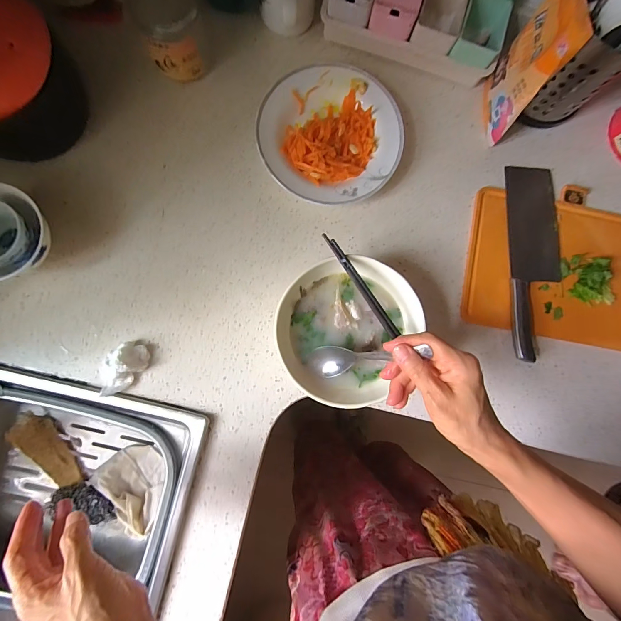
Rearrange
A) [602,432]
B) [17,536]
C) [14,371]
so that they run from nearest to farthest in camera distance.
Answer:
[17,536] < [14,371] < [602,432]

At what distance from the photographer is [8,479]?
51.3cm

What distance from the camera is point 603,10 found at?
356mm

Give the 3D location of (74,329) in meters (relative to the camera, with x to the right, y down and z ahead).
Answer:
(-0.307, 0.025, 0.434)

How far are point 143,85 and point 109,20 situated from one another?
3.73 inches

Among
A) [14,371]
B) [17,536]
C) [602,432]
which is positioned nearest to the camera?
[17,536]

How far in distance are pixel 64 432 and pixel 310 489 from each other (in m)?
0.431

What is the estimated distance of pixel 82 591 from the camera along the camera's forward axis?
253mm

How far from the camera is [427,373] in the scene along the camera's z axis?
29.8 centimetres

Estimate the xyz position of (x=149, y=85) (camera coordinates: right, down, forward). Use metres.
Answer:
(-0.226, -0.315, 0.466)

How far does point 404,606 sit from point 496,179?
20.80 inches

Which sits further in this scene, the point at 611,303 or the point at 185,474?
the point at 611,303

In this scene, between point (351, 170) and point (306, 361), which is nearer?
point (306, 361)

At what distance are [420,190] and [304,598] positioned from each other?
1.863 feet

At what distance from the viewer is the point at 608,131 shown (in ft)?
1.689

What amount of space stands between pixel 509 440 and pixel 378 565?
9.16 inches

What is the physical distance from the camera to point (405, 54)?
481 mm

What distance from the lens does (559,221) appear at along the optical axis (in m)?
0.493

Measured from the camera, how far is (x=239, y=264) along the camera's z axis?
461 millimetres

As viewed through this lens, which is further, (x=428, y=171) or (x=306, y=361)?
(x=428, y=171)

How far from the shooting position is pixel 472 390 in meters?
0.283

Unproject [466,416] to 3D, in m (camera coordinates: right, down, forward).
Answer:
(0.132, 0.090, 0.282)

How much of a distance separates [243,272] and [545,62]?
433mm
